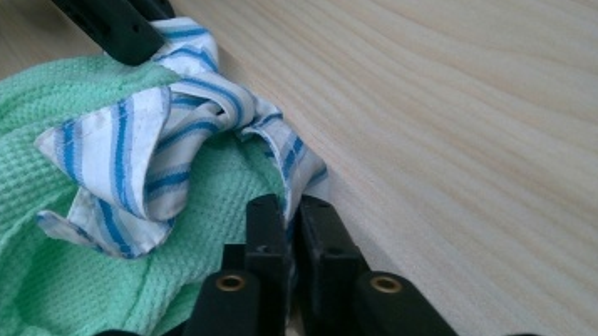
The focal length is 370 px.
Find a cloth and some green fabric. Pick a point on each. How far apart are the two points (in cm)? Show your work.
Cloth: at (124, 149), depth ≈ 7.4 cm
Green fabric: at (7, 295), depth ≈ 8.5 cm
Offset in the image plane ≈ 4.5 cm
Depth offset = 8.5 − 7.4 = 1.1 cm
Straight-line distance = √(offset in the image plane² + depth offset²) = √(4.5² + 1.1²) = 4.6 cm
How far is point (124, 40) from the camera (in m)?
0.13
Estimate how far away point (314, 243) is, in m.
0.08
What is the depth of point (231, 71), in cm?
15.5
